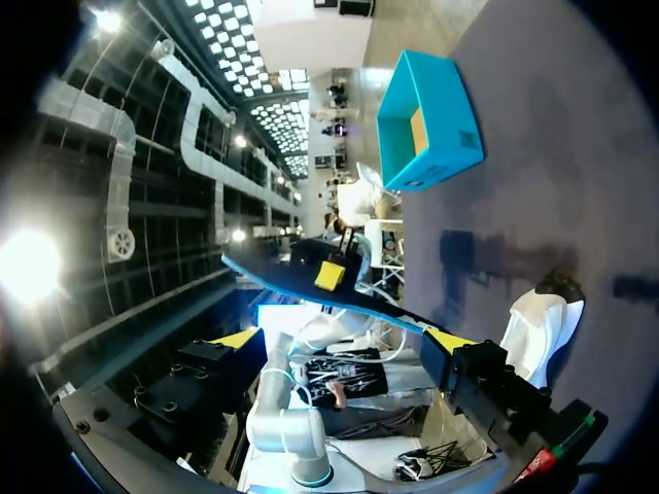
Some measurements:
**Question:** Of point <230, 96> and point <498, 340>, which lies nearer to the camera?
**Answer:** Point <498, 340>

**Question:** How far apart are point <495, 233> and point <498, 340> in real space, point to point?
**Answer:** ~0.22 metres

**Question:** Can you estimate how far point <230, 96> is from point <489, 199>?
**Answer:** ~7.95 metres

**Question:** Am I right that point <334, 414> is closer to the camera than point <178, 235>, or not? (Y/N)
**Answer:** Y

